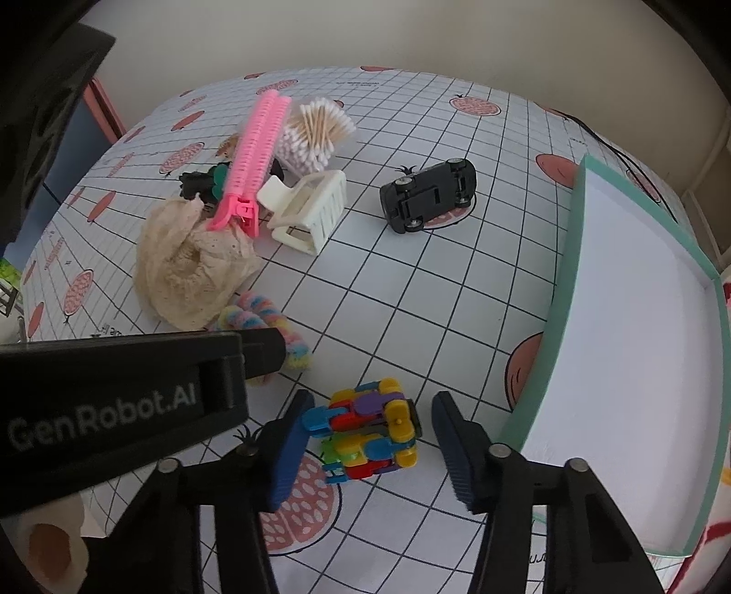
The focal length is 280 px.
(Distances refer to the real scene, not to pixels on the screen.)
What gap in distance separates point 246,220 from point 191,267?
0.047 m

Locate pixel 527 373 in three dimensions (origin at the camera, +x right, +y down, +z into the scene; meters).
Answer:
(0.084, 0.028, 0.133)

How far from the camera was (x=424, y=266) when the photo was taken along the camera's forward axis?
162 millimetres

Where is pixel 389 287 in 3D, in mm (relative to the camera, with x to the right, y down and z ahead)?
(11, -20, 158)

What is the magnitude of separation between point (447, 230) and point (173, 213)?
182 mm

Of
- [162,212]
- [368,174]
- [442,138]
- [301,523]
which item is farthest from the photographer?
[442,138]

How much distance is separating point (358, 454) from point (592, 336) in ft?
0.498

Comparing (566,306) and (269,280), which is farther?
(269,280)

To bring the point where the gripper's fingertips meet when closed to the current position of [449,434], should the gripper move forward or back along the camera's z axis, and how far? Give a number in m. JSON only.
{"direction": "back", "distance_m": 0.037}

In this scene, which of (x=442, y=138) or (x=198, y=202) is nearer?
(x=198, y=202)

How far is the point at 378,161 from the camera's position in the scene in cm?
20.7

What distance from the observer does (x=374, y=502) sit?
0.371 ft

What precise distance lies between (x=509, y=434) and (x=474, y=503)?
61 millimetres

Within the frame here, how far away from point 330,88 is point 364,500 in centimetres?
46.0

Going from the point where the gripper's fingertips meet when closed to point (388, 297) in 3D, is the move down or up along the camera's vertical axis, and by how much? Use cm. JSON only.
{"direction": "up", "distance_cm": 5.0}

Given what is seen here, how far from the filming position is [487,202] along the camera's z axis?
18.3 cm

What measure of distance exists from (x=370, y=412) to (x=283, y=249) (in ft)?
0.410

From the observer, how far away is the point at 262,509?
60 mm

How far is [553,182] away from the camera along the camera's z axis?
0.193 meters

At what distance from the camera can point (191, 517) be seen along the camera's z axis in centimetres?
5.1

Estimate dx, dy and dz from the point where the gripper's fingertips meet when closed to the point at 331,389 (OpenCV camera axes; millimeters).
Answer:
(-20, -3, 7)

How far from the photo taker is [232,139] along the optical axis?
0.212 m

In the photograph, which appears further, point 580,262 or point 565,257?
point 565,257

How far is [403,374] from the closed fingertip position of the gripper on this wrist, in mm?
20

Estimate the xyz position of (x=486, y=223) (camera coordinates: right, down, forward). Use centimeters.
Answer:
(8.0, -6.8, 17.4)

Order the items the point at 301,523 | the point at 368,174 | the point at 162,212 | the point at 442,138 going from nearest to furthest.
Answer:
the point at 301,523, the point at 162,212, the point at 368,174, the point at 442,138

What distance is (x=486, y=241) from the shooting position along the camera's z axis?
168mm
